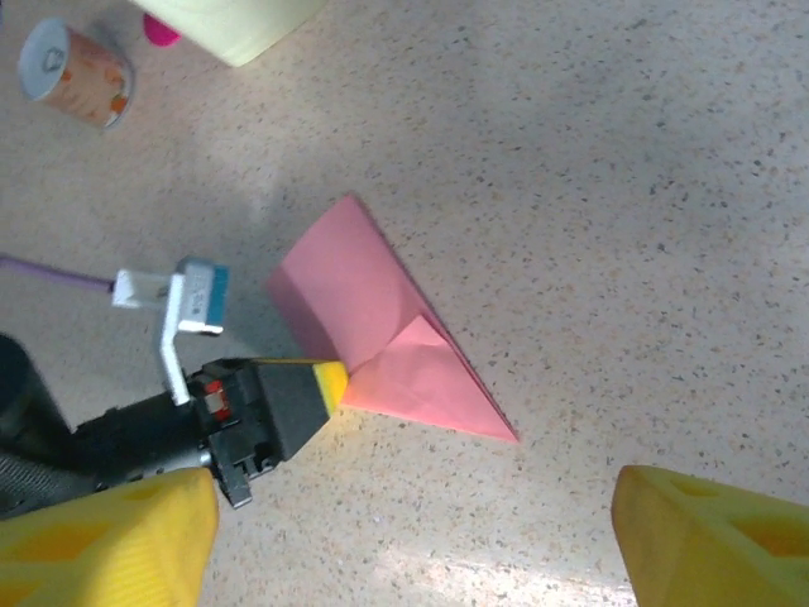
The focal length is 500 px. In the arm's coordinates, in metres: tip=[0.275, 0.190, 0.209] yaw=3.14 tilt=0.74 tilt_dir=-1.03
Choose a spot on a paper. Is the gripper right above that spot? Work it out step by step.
Paper: at (352, 306)
Spot straight below the gripper: (570, 421)
Offset right in the picture ~ -0.139 m
Offset up in the picture ~ 0.075 m
Picture right, in the arm's axes = (cos(yaw), sin(yaw)) = (cos(3.14), sin(3.14)) = (-1.000, 0.002)
Picture up, in the arm's axes = (-sin(yaw), cos(yaw)) = (-0.002, -1.000)
Move = offset right * picture right + offset up * picture up = -0.139 * (-1.000, 0.002) + 0.075 * (-0.002, -1.000) = (0.139, -0.075) m
New position = tip + move = (0.275, 0.190) + (0.139, -0.075) = (0.414, 0.115) m
Length of the move = sqrt(0.139**2 + (-0.075)**2) = 0.158 m
Lined up (within 0.02 m)? 0.158 >= 0.02, so no
